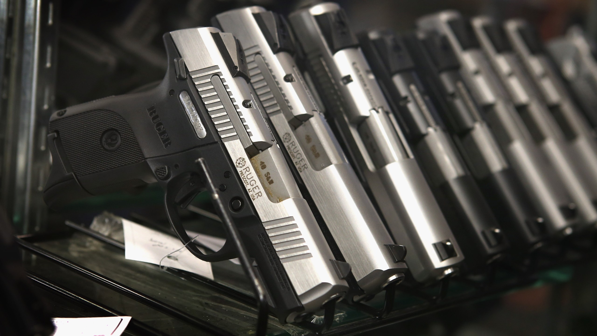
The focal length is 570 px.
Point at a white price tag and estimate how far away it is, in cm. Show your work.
Location: (159, 249)
Edges: (125, 234), (213, 274)
Span in the image = sqrt((213 - 125)**2 + (274 - 234)**2) = 97 px
True span ~ 5.6 cm
Depth = focal length * true span / span in the image = 570 * 5.6 / 97 = 32.9 cm
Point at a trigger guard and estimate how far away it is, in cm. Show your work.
Location: (179, 229)
Edges: (168, 185), (219, 260)
Span in the image = sqrt((219 - 168)**2 + (260 - 185)**2) = 91 px
True span ~ 4.8 cm
Depth = focal length * true span / span in the image = 570 * 4.8 / 91 = 30.1 cm
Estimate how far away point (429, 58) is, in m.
0.428
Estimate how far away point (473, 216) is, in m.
0.367
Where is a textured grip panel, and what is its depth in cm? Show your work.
Location: (90, 141)
Edges: (49, 128), (143, 155)
Span in the image = sqrt((143 - 49)**2 + (155 - 128)**2) = 98 px
True span ~ 5.3 cm
Depth = focal length * true span / span in the image = 570 * 5.3 / 98 = 30.8 cm
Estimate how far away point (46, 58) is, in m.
0.375
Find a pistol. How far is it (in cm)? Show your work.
Location: (225, 151)
Edges: (113, 96), (347, 287)
Span in the image = sqrt((347 - 113)**2 + (287 - 96)**2) = 302 px
True span ~ 15.9 cm
Depth = focal length * true span / span in the image = 570 * 15.9 / 302 = 30.0 cm
